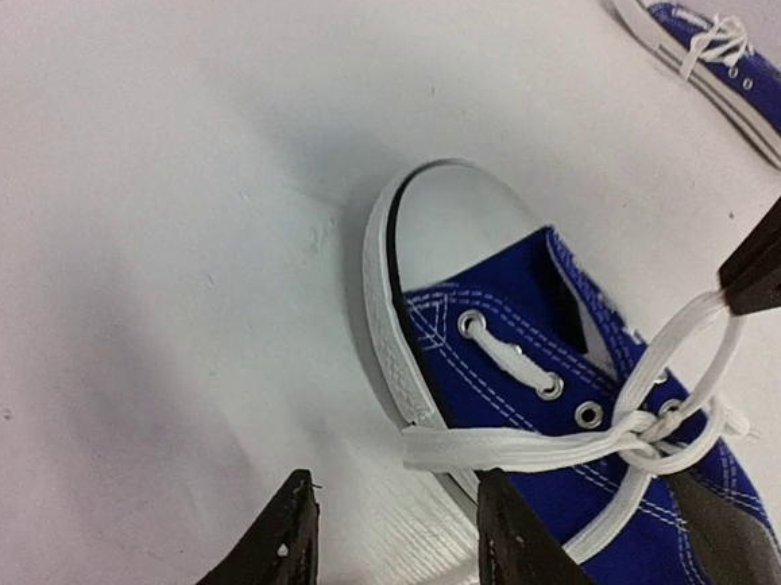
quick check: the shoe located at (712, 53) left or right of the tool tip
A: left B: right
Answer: B
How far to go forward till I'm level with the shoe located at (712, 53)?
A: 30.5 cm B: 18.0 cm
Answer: A
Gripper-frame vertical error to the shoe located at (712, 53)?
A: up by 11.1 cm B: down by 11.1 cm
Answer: A
